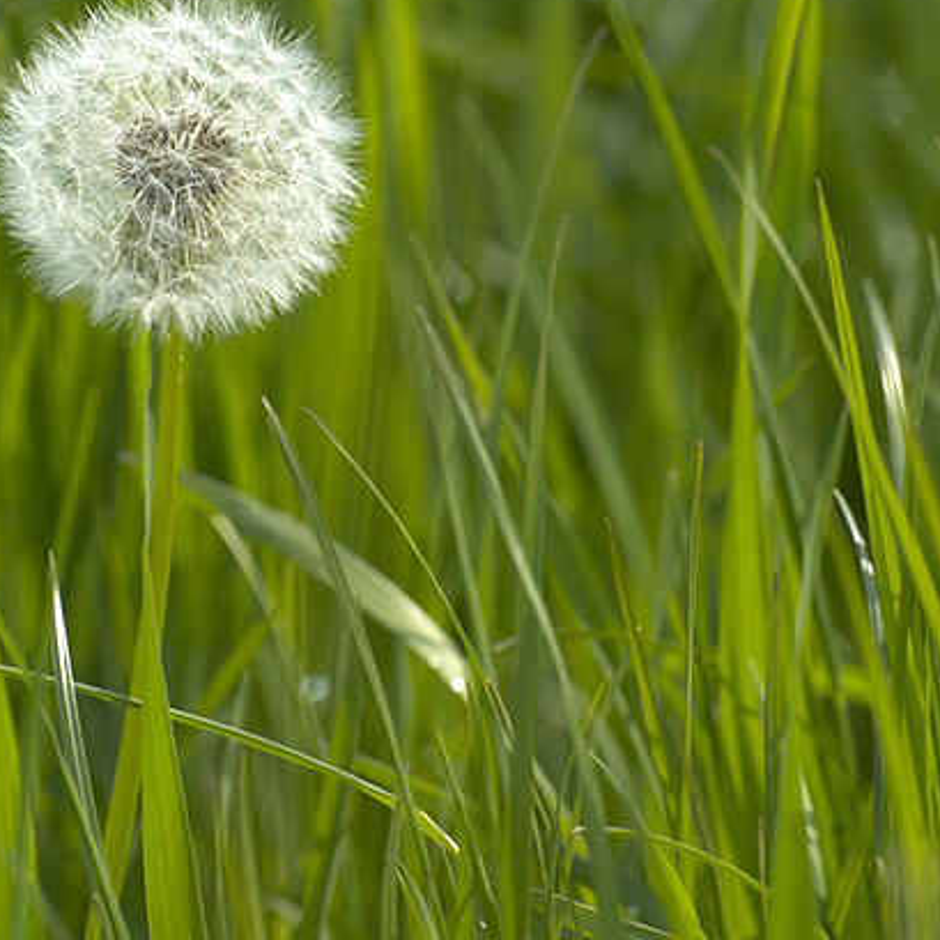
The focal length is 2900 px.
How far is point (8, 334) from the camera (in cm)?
46.3
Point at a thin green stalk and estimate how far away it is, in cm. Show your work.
Pixel: (157, 589)
Opposite edges: (93, 934), (171, 336)
Apparent size = √((171 - 93)² + (934 - 336)²) = 603 px
True size ≈ 7.0 cm
Depth = focal length · true size / apparent size = 2900 · 7.0 / 603 = 33.7 cm
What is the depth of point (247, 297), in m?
0.37
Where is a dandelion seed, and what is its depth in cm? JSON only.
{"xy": [178, 166], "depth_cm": 36.9}
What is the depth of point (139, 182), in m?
0.37
